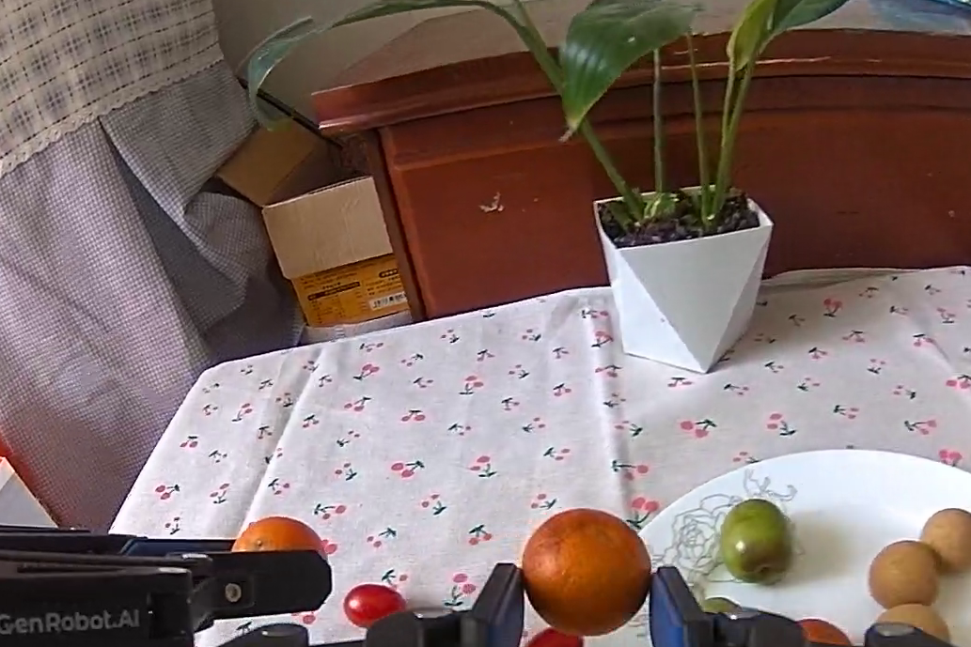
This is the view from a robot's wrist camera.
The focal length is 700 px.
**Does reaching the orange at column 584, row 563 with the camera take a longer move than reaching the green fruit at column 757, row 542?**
no

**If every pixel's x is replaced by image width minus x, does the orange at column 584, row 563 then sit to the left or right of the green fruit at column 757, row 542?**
right

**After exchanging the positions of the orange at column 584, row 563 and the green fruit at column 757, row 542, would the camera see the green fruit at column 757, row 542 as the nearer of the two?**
yes

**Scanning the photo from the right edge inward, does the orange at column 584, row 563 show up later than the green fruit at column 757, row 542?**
yes

